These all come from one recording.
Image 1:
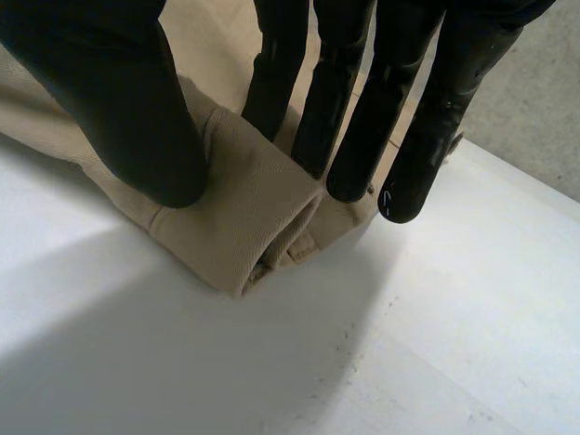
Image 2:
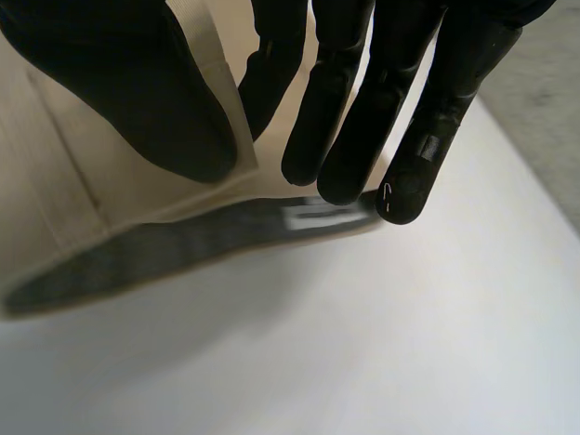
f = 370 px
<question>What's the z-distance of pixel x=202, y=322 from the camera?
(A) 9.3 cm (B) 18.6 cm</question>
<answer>(B)</answer>
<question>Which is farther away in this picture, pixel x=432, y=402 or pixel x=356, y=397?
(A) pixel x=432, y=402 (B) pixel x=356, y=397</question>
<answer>(A)</answer>
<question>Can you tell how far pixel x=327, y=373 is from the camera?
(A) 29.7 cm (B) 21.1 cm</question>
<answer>(B)</answer>
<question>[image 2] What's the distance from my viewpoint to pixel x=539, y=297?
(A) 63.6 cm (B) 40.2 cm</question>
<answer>(B)</answer>
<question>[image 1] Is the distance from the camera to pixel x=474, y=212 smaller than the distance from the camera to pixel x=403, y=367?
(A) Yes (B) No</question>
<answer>(B)</answer>
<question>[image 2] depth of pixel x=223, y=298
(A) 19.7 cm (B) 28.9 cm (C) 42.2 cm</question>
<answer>(A)</answer>
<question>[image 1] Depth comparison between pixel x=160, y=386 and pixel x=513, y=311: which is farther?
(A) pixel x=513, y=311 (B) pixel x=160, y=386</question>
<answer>(A)</answer>
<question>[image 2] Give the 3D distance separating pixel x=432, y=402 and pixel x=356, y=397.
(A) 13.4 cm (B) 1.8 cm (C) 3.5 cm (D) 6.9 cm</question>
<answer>(D)</answer>
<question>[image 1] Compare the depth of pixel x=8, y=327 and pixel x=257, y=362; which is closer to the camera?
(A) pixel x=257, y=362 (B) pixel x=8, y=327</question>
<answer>(B)</answer>
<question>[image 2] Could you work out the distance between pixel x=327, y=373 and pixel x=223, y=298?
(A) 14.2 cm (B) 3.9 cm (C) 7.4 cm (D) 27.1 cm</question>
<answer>(C)</answer>
